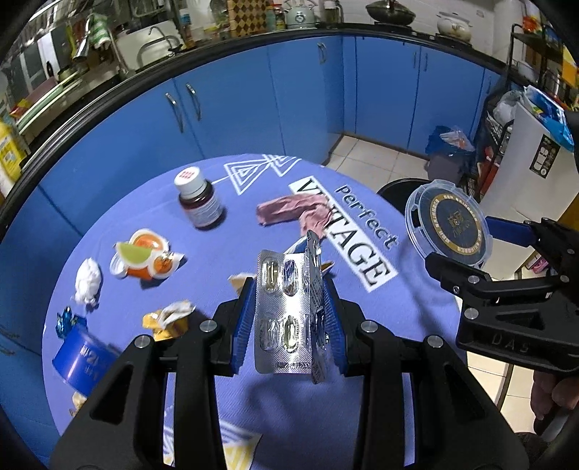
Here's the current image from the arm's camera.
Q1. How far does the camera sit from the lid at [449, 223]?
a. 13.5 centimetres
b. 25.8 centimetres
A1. a.

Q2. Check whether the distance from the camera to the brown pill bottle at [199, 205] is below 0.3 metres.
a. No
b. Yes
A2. b.

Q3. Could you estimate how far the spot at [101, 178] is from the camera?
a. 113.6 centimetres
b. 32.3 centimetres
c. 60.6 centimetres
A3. b.

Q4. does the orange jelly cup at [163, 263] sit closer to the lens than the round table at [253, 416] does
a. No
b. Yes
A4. a.

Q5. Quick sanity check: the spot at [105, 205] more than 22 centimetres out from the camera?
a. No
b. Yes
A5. b.

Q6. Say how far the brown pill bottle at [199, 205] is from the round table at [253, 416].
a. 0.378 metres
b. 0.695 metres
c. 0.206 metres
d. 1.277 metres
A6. c.

